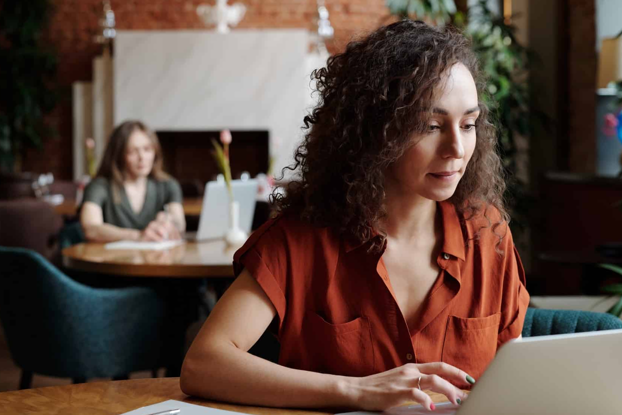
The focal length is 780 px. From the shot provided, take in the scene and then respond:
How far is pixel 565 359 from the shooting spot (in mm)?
867

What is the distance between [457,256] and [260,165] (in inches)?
277

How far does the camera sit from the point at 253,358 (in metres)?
1.19

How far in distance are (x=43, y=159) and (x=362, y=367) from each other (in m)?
7.81

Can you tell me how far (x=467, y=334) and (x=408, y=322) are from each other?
0.10 m

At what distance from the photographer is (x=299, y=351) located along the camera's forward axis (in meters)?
1.33

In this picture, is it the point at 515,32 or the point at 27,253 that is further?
the point at 515,32

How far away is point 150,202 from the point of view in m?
3.87

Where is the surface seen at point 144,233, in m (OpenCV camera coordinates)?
(-0.75, 0.12, 3.50)

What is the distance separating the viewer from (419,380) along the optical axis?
108 centimetres

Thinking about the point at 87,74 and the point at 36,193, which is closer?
the point at 36,193

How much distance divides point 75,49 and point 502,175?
7.59 metres

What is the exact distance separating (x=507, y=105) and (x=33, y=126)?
520 cm

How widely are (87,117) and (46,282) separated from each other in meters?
6.00

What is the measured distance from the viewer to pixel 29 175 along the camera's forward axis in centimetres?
746

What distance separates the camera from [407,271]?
138cm

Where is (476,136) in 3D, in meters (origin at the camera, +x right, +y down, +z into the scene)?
(0.33, -0.14, 1.54)

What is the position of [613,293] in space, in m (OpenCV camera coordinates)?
(0.91, 0.26, 2.37)

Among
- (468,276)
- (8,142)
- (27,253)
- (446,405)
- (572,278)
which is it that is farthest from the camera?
(8,142)

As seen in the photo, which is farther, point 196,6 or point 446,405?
point 196,6

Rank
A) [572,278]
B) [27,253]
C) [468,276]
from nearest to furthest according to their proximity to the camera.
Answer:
[468,276] < [27,253] < [572,278]

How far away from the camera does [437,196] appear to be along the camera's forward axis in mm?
1307

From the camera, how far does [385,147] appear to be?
1.31 meters
